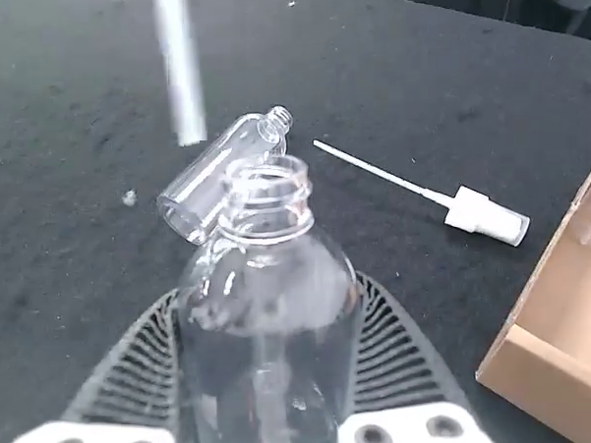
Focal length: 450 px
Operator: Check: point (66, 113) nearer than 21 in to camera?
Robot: yes
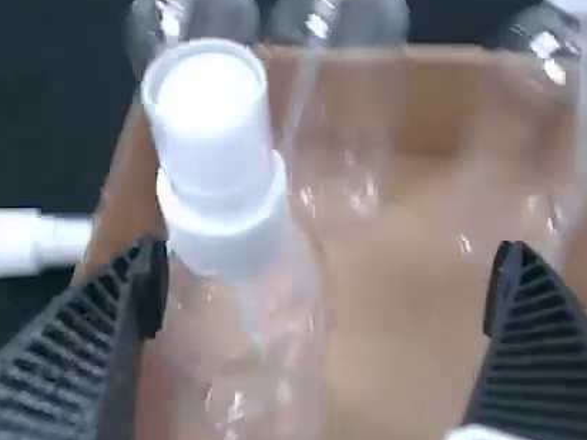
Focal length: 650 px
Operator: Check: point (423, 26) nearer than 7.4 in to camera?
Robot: no
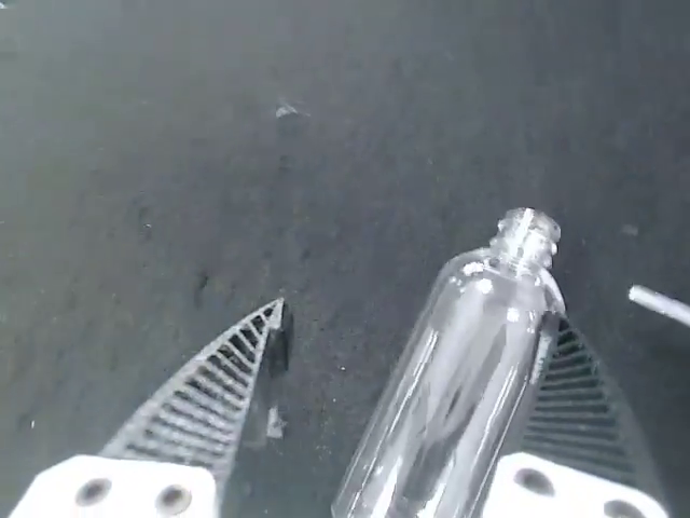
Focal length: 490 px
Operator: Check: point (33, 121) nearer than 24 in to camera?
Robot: yes
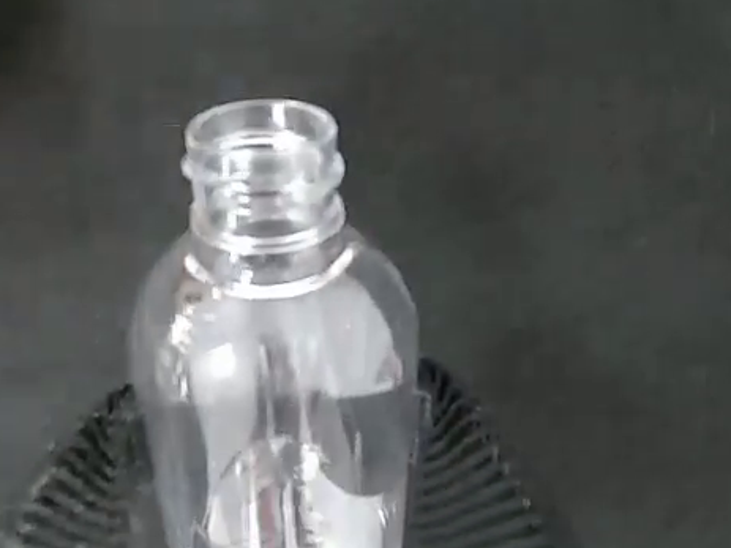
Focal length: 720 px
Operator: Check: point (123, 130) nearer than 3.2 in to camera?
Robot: no
